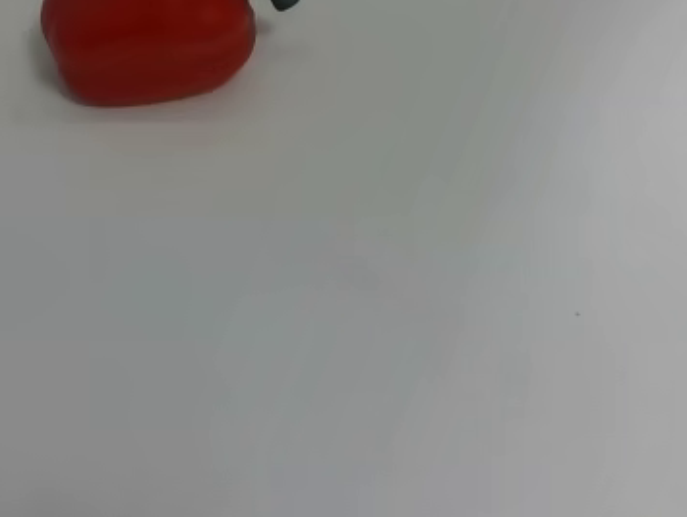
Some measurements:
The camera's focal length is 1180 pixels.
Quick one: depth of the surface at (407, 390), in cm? About 42.4 cm
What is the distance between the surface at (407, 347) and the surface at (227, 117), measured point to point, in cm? About 13.4 cm
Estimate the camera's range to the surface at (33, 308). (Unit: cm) About 44.1 cm
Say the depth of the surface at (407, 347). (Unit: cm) About 43.5 cm
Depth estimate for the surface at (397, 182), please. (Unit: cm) About 47.9 cm
